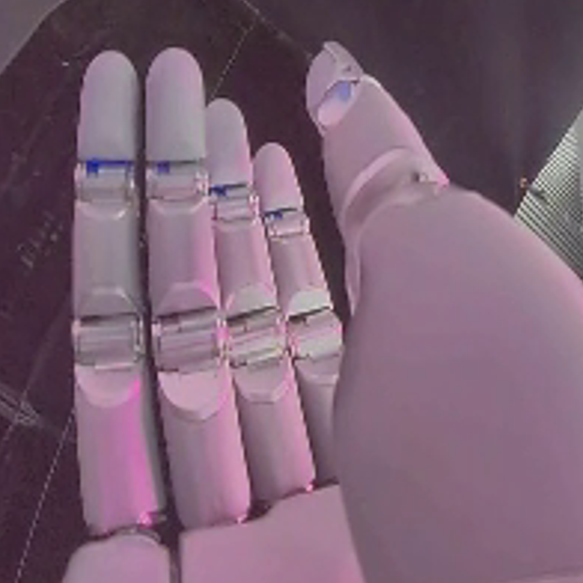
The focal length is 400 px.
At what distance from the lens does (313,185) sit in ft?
2.880

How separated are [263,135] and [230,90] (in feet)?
0.352

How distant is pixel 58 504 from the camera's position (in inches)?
24.97

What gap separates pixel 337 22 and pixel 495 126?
57.0cm

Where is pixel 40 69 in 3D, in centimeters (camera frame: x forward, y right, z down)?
(67.6, -51.0, -32.3)

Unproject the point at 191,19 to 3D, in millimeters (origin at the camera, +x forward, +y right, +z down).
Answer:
(809, -242, -472)

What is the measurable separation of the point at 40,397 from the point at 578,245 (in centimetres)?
196.5

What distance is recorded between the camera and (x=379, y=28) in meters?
0.940

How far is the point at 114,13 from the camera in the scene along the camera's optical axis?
0.742 metres

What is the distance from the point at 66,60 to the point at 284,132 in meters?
0.477

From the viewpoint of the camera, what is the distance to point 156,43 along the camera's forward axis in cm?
77.6

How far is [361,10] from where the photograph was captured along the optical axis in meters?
0.913

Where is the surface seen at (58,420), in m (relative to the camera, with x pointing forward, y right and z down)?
(0.652, -0.415, 0.183)

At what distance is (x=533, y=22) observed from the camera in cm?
89.6

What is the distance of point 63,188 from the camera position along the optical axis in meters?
0.690

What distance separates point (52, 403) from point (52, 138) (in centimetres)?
37.7

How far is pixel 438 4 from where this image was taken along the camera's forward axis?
899mm
